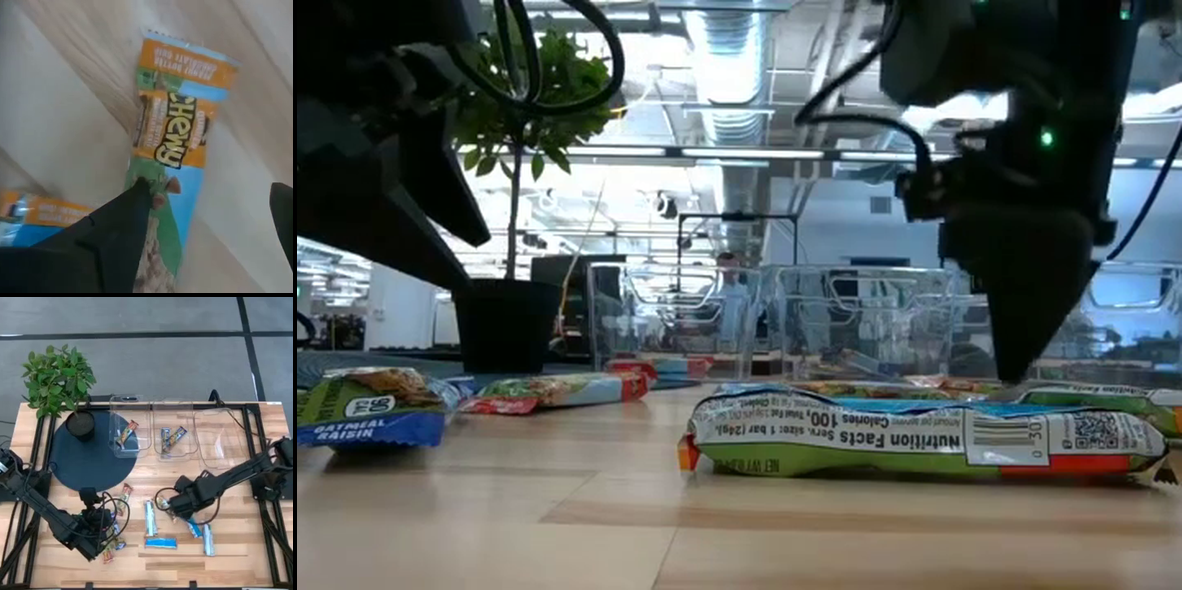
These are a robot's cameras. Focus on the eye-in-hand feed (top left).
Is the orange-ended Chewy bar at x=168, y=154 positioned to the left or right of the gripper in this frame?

left

